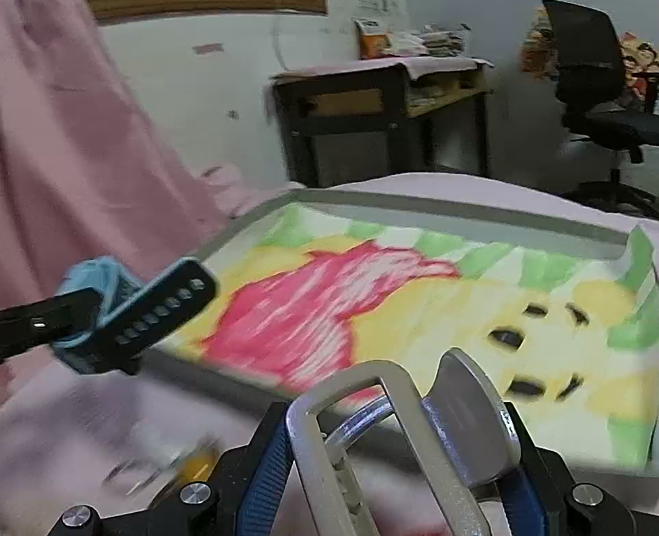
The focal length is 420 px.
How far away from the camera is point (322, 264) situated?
0.36 m

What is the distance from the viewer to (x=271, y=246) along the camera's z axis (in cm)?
40.3

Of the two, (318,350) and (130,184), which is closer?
(318,350)

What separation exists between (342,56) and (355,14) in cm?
24.6

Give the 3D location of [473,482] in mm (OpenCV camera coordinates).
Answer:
(31, 47, 80)

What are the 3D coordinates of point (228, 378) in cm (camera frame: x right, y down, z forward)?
(-5.5, 5.8, 21.6)

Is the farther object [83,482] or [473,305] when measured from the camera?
[473,305]

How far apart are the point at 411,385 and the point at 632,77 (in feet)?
6.91

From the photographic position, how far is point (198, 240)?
2.225ft

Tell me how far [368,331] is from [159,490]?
6.57 inches

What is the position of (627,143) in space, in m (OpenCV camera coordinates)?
(1.095, -0.503, 1.252)

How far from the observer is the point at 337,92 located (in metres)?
1.04

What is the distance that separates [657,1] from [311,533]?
7.409 ft

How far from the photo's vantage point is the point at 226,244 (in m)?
0.38

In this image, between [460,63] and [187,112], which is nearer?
[187,112]

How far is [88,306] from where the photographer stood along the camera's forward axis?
0.17 metres

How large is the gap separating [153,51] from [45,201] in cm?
45.2

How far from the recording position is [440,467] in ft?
0.28

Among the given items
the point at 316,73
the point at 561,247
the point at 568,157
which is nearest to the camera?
the point at 561,247

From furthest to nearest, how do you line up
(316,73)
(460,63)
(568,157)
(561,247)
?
(568,157) → (460,63) → (316,73) → (561,247)

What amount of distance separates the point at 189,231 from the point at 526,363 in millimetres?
573

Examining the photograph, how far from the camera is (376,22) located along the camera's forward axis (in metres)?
1.51

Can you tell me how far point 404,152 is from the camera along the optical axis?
40.69 inches
